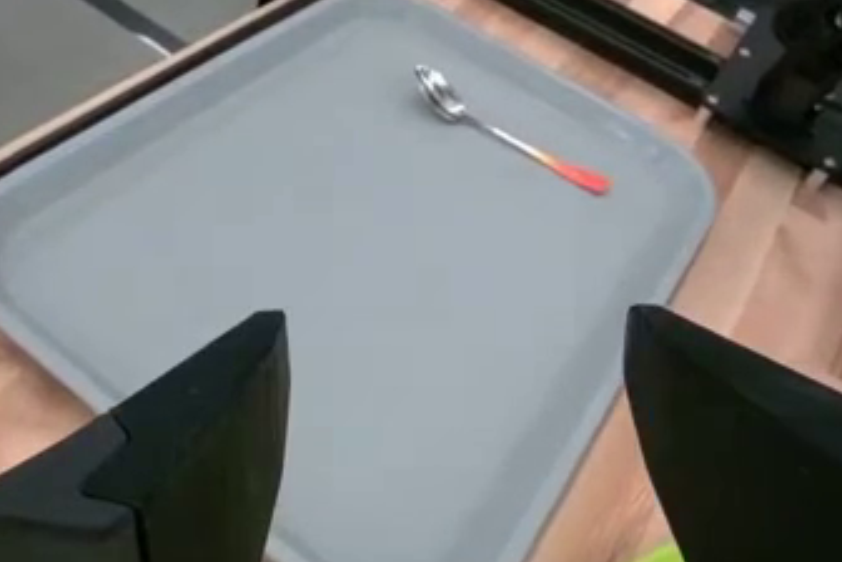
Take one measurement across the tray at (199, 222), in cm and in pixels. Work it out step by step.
Physical span ≈ 36.2 cm
Edge pixels: (85, 130), (596, 427)
Span in pixels = sqrt((596 - 85)^2 + (427 - 130)^2) = 591 px
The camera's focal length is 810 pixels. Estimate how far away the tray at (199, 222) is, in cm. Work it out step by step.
Depth = focal length * physical span / span in pixels = 810 * 36.2 / 591 = 49.6 cm
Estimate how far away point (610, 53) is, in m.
0.77
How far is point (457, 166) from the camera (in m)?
0.62
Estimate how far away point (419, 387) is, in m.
0.48
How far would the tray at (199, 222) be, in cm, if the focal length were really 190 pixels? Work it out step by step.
Depth = focal length * physical span / span in pixels = 190 * 36.2 / 591 = 11.6 cm
